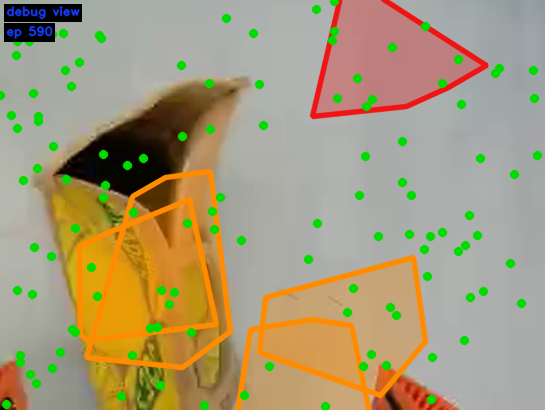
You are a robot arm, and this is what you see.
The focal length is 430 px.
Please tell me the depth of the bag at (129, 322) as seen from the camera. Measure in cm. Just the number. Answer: 49.3
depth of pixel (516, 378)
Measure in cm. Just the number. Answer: 85.2
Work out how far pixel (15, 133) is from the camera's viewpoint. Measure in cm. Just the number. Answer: 62.2
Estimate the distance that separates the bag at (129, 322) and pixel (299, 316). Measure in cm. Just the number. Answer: 32.4
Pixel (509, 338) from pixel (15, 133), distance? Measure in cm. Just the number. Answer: 93.2
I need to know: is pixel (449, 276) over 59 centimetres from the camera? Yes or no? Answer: Yes.
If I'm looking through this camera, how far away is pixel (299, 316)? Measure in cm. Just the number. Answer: 72.7
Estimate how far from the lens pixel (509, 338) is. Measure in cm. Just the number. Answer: 85.7
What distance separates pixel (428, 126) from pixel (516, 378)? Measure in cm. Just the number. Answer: 50.0
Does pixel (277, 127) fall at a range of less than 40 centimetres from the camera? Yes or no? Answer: No.
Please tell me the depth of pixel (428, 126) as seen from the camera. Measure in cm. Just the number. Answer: 85.6
